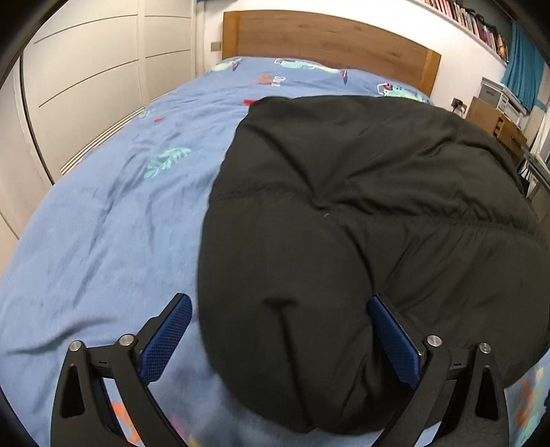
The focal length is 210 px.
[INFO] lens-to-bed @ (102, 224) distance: 21.5 cm
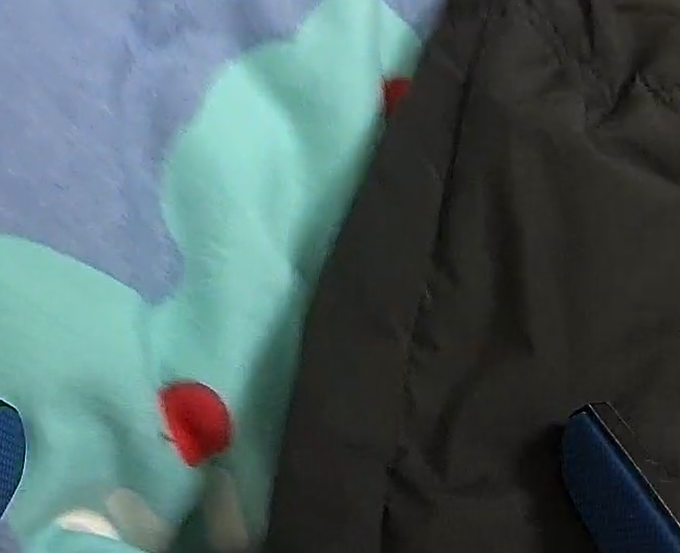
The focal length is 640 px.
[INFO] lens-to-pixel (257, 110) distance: 14.9 cm
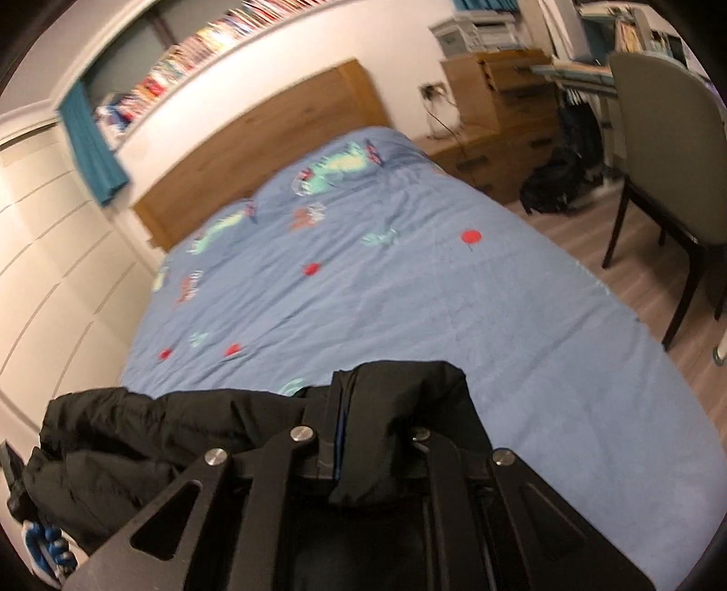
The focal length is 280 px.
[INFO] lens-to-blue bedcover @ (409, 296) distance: 43.6 cm
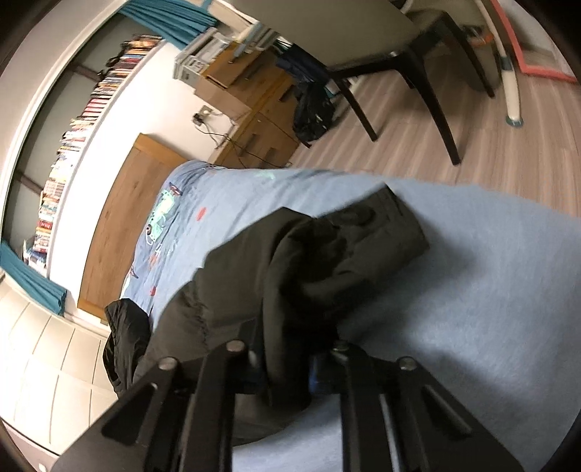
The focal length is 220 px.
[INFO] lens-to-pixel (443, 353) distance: 7.0 cm
